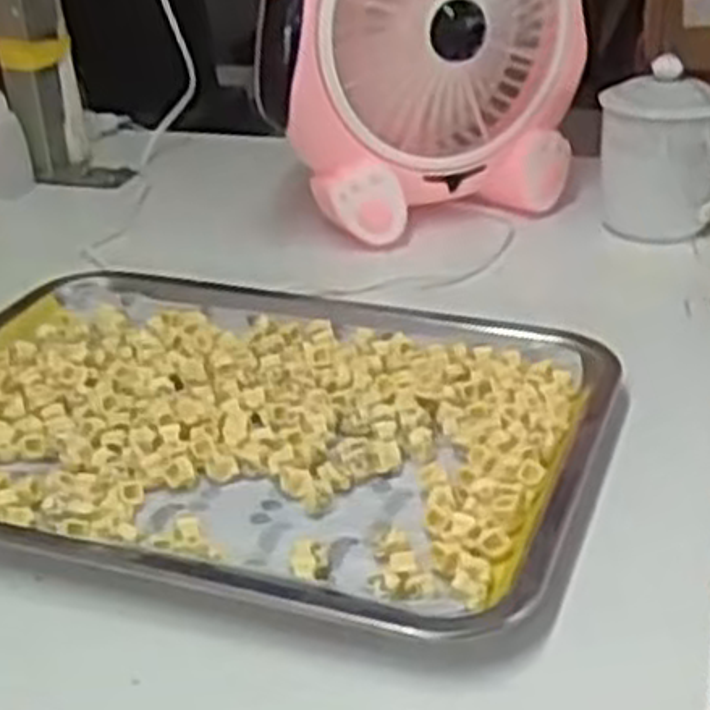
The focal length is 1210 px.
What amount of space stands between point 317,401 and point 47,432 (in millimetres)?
135

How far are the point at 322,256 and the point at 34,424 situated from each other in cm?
27.1

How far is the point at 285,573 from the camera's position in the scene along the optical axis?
50.1 cm

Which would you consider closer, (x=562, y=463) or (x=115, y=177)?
(x=562, y=463)

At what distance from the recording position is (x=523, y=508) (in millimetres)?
536

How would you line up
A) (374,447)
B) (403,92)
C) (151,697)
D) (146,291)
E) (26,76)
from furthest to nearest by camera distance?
(26,76) → (403,92) → (146,291) → (374,447) → (151,697)

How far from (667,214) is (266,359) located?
1.114 feet

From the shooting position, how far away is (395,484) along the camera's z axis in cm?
56.6

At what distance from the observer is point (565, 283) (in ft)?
2.667

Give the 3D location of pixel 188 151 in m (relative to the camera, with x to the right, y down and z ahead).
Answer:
(-0.146, -0.179, 1.061)

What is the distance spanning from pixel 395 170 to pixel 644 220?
177mm

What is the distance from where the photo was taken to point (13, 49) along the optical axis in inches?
37.78

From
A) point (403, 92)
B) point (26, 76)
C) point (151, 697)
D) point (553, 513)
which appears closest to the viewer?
point (151, 697)

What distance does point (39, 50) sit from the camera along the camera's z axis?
972 mm

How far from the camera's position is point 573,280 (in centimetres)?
81.6

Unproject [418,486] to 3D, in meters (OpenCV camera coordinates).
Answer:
(0.029, 0.060, 0.557)

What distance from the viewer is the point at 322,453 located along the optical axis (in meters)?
0.581

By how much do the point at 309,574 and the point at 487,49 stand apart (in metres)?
0.491

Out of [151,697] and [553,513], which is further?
[553,513]

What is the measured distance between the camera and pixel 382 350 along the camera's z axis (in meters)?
0.664

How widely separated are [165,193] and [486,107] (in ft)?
0.867

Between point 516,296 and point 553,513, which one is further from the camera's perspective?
point 516,296

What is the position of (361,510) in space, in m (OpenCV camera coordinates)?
(0.003, 0.070, 0.549)
